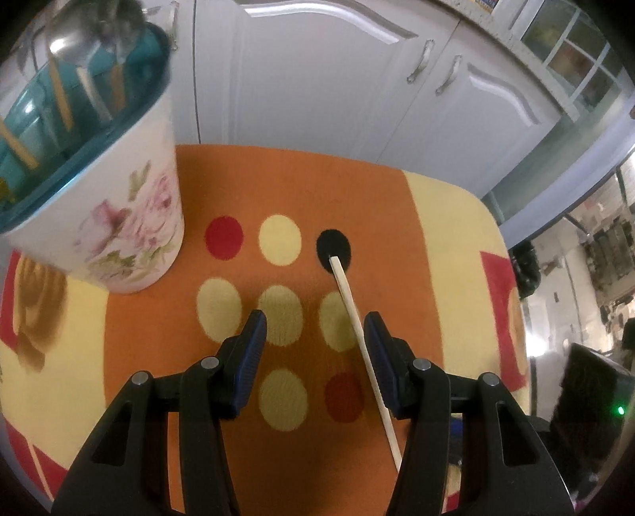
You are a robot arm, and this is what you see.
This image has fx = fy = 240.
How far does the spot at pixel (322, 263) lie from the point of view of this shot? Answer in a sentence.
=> It's 17.7 cm away.
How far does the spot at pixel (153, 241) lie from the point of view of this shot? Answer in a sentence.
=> It's 11.0 cm away.
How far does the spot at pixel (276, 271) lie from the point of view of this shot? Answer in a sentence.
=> It's 16.6 cm away.
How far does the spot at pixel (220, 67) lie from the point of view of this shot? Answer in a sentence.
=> It's 32.2 cm away.
